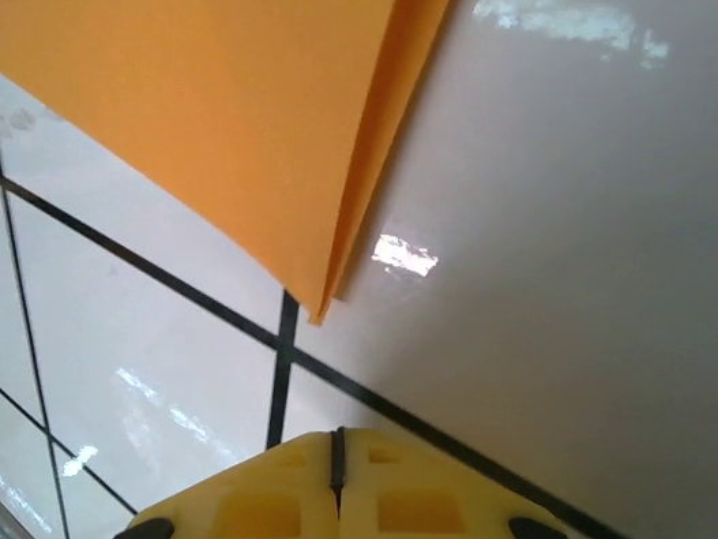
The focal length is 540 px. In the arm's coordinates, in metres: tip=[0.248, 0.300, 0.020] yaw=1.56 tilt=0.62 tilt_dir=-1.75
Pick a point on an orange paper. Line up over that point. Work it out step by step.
Orange paper: pixel (243, 62)
Spot straight below the gripper: (363, 435)
Offset right in the image: about -0.019 m
Offset up in the image: about 0.065 m
Image right, in the arm's axes = (cos(yaw), sin(yaw)) = (cos(1.56), sin(1.56)) = (0.011, 1.000)
Image up, in the arm's axes = (-sin(yaw), cos(yaw)) = (-1.000, 0.011)
Move = offset right * image right + offset up * image up = -0.019 * (0.011, 1.000) + 0.065 * (-1.000, 0.011) = (-0.065, -0.018) m
Target = tip + move = (0.248, 0.300) + (-0.065, -0.018) = (0.183, 0.282) m
Distance to move = sqrt((-0.065)^2 + (-0.018)^2) = 0.067 m
Already lined up (within 0.02 m)? 0.067 >= 0.02, so no
